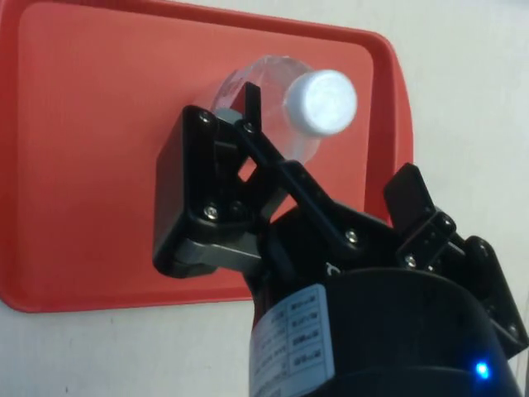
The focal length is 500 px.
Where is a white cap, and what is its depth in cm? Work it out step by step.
Location: (320, 101)
Endpoints: (289, 116), (354, 90)
Size in pixels = sqrt((354 - 289)^2 + (116 - 90)^2) = 70 px
Real size ≈ 3.5 cm
Depth = focal length * real size / size in pixels = 500 * 3.5 / 70 = 25.0 cm
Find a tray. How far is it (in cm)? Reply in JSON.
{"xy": [100, 76], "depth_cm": 41.8}
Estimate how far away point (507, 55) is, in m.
0.56
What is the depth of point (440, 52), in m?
0.53
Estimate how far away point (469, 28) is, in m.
0.54
